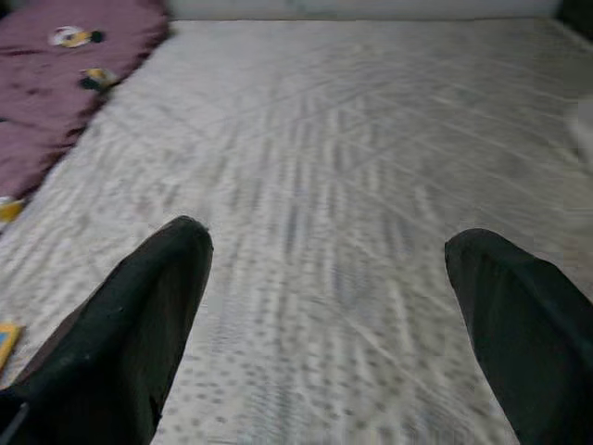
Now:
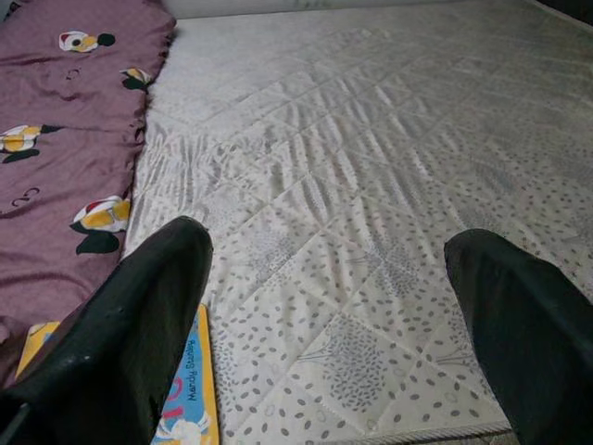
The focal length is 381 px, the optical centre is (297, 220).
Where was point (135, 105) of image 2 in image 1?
[81, 106]
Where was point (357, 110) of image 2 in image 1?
[295, 133]
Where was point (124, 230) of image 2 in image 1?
[1, 232]
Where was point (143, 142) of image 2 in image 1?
[72, 144]
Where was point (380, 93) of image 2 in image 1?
[332, 116]
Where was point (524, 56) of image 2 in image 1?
[519, 89]
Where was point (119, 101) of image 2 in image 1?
[67, 100]
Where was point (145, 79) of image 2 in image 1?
[110, 79]
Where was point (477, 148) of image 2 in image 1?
[400, 193]
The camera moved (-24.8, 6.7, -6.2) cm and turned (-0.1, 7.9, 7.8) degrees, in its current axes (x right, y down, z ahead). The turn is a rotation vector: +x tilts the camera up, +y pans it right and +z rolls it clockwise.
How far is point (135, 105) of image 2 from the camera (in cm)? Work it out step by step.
Same point in image 1: (81, 106)
Lens distortion: small
With the camera's turn undone = (81, 106) rotated by (0.1, -7.9, -7.8) degrees = (-10, 131)
Parallax in x = -10 - 135 = -145 px
Pixels from centre = -10 - 297 = -307 px
Depth = (focal length * move right - pixels from centre * move ahead) / parallax = (381 * (-24.8) - (-307) * (-6.2)) / (-145) = (-9448.8 - 1903.4) / (-145) = -11352.2 / (-145) = 78.3 cm
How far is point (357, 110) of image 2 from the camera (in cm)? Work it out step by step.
Same point in image 1: (295, 133)
Lens distortion: small
With the camera's turn undone = (295, 133) rotated by (0.1, -7.9, -7.8) degrees = (230, 136)
Parallax in x = 230 - 357 = -127 px
Pixels from centre = 230 - 297 = -67 px
Depth = (focal length * move right - pixels from centre * move ahead) / parallax = (381 * (-24.8) - (-67) * (-6.2)) / (-127) = (-9448.8 - 415.4) / (-127) = -9864.2 / (-127) = 77.7 cm
